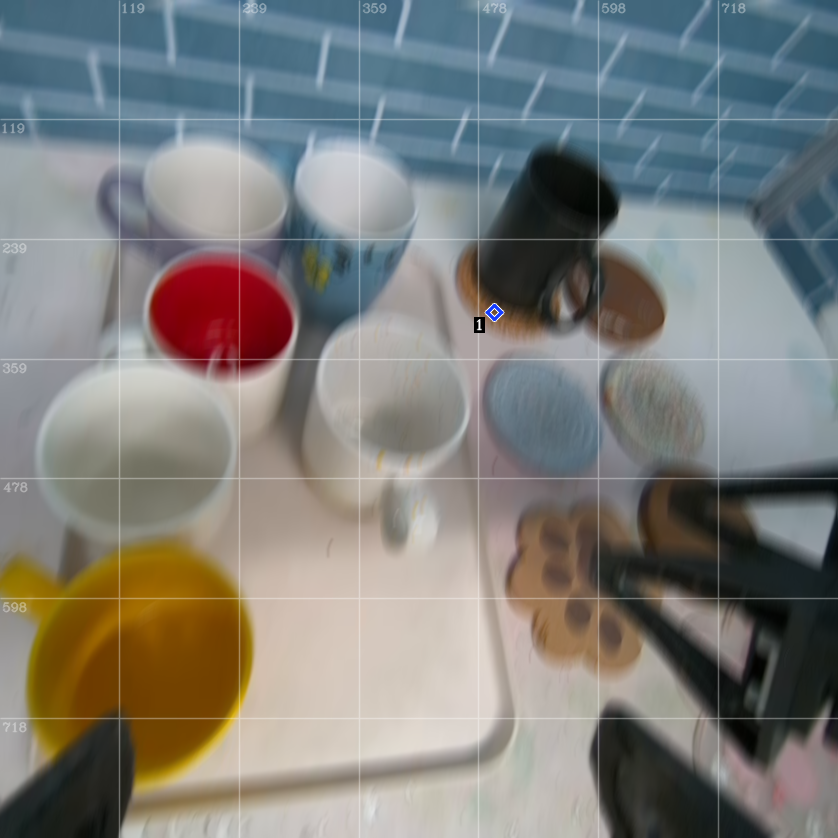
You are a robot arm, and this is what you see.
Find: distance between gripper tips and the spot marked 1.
0.407 meters
